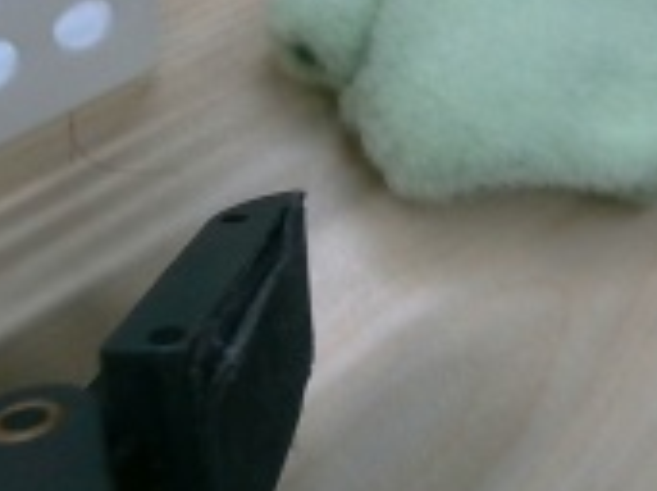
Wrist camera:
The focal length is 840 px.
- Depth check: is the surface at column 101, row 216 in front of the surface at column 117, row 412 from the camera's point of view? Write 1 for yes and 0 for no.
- 0
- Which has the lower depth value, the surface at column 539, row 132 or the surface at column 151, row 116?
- The surface at column 539, row 132
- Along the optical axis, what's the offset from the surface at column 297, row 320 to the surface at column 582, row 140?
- 36 mm
